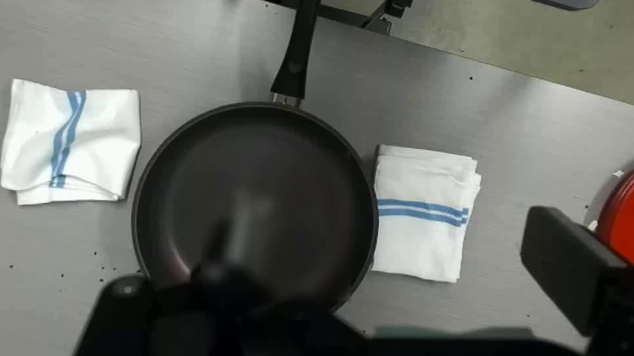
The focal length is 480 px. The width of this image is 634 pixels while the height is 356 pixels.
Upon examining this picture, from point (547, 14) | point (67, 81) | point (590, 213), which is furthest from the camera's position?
point (547, 14)

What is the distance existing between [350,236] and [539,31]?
1096 millimetres

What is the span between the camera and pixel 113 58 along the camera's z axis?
612 millimetres

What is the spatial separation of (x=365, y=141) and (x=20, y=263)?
49.5cm

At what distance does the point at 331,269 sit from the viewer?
64.4 cm

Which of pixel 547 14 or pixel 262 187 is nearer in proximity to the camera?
pixel 262 187

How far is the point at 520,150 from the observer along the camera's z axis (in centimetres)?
67.7

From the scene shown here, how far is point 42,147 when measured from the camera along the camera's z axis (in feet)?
2.02

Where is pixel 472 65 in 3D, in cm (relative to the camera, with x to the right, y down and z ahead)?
(20.8, -15.2, 65.3)

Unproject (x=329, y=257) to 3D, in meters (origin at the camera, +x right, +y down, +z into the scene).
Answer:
(0.017, 0.107, 0.649)

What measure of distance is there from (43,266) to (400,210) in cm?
48.6

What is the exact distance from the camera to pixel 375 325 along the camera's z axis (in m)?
0.70

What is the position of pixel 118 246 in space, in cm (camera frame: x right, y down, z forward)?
(-27.1, 9.3, 65.0)

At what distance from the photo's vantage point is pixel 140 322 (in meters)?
0.09

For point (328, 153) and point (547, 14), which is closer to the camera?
point (328, 153)

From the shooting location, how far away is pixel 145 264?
0.58m

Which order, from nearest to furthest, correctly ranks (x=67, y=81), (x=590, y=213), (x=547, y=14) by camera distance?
(x=67, y=81) < (x=590, y=213) < (x=547, y=14)

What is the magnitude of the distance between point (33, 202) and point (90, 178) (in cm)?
8.4

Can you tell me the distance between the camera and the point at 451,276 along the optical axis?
0.65 meters

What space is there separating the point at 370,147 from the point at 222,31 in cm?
25.0

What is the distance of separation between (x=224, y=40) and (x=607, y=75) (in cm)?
127.2

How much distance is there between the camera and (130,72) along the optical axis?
2.025ft
